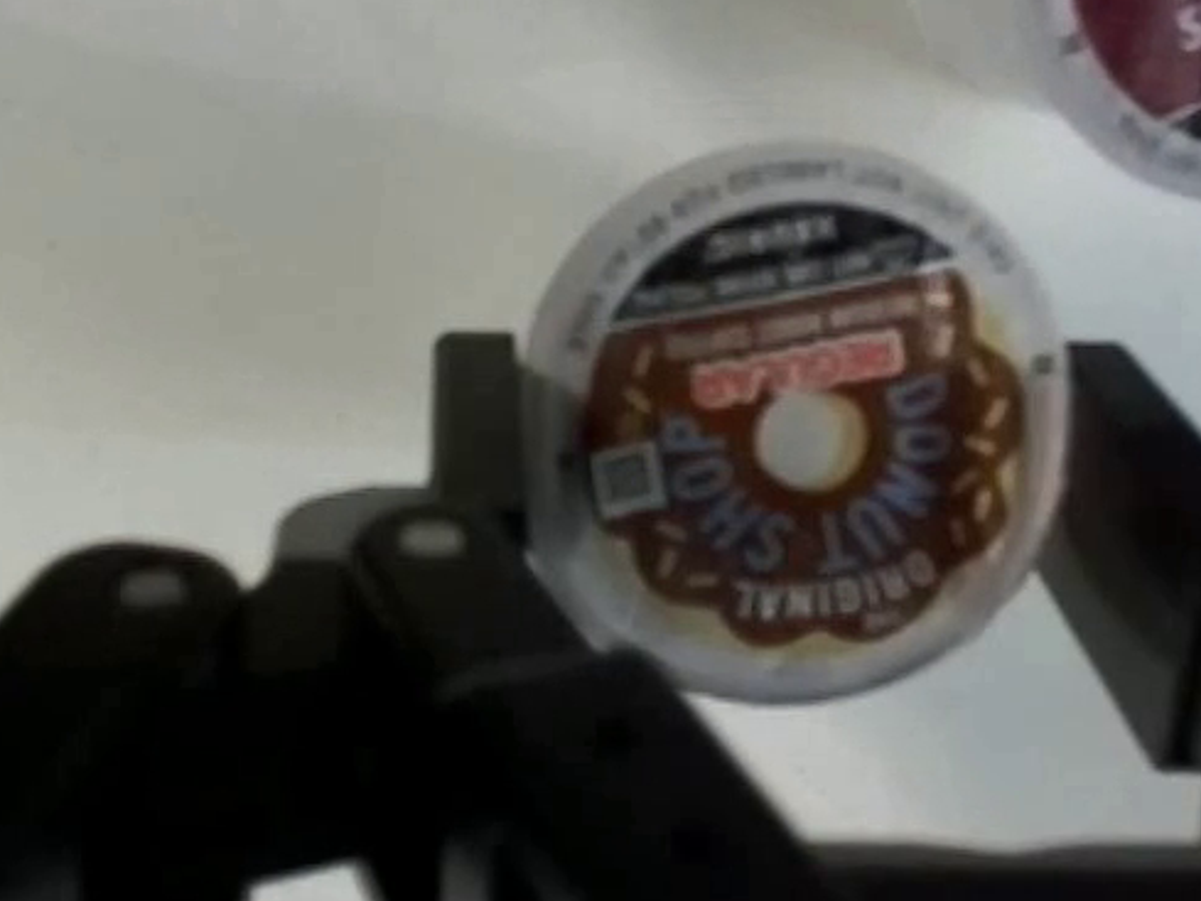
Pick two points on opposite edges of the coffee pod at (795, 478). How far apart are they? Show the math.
True span ≈ 4.9 cm
Opposite edges: (795, 146), (795, 700)
Apparent span = 700 - 146 = 554 px
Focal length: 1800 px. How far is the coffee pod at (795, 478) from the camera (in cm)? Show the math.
Distance = focal length * true span / apparent span = 1800 * 4.9 / 554 = 15.9 cm
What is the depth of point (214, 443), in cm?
20.9
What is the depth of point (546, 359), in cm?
15.7
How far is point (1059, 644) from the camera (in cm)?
22.8
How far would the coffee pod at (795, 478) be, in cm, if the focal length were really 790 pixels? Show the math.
Distance = focal length * true span / apparent span = 790 * 4.9 / 554 = 7.0 cm
